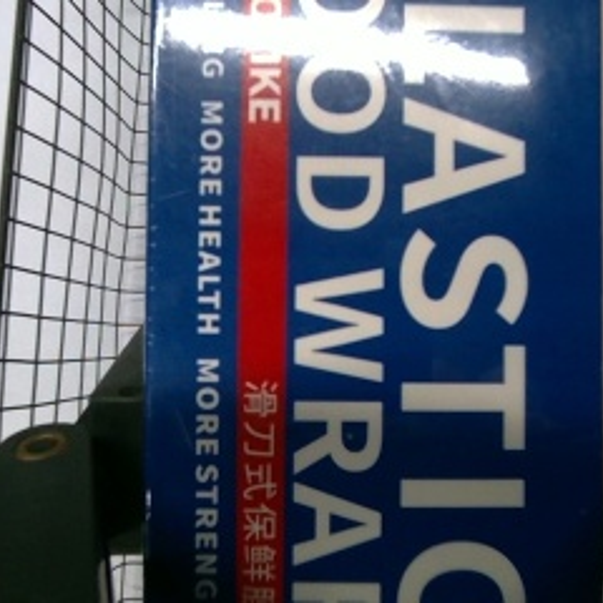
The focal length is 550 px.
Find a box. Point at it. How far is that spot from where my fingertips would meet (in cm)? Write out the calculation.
Where the fingertips would meet: pixel (343, 333), depth ≈ 11.2 cm
Box: pixel (378, 355), depth ≈ 5.6 cm
Ahead = object depth − fingertip depth = 5.6 − 11.2 = -5.6 cm
Right of the fingertips ≈ -0.1 cm
Down from the fingertips ≈ -0.1 cm
Straight-line distance = √(ahead² + right² + down²) = √((-5.6)² + (-0.1)² + (-0.1)²) = 5.6 cm
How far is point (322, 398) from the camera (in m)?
0.06
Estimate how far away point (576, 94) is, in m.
0.06
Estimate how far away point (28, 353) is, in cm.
23.2
